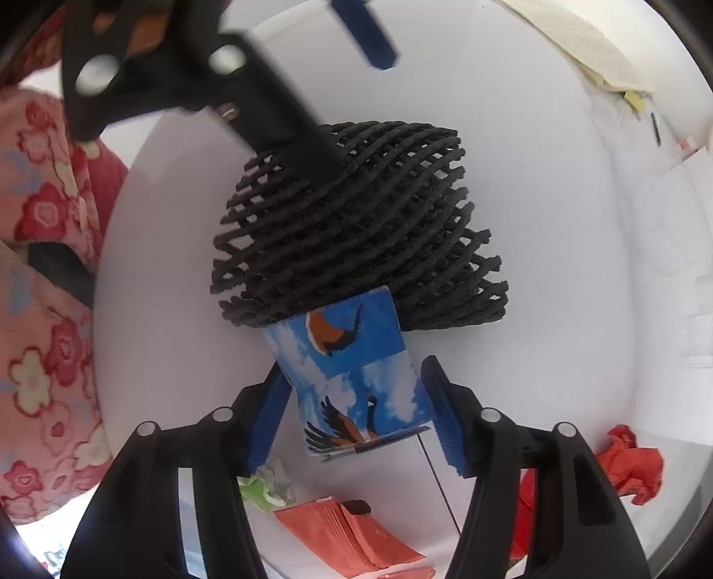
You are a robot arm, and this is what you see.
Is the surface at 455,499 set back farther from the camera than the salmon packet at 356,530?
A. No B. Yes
B
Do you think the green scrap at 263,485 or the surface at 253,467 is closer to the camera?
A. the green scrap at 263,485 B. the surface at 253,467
B
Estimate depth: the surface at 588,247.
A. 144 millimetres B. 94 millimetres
A
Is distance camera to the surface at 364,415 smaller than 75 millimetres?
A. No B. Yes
A
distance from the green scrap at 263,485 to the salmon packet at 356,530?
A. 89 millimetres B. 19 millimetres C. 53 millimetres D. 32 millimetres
C
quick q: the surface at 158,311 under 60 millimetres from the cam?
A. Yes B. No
B
